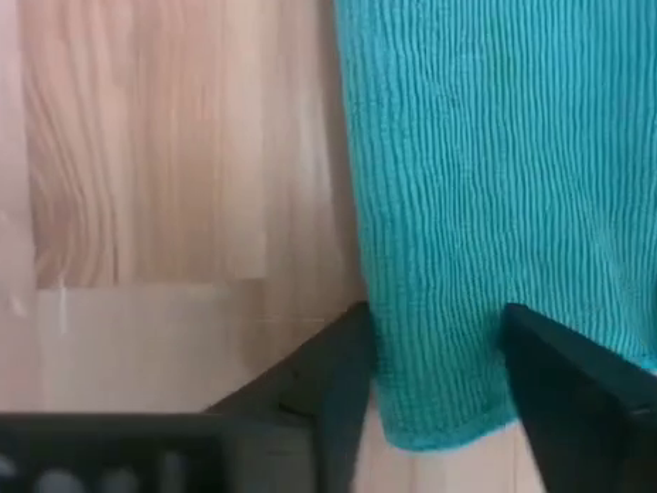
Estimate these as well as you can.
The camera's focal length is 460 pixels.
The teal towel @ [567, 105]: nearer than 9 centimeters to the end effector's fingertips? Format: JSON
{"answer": true}

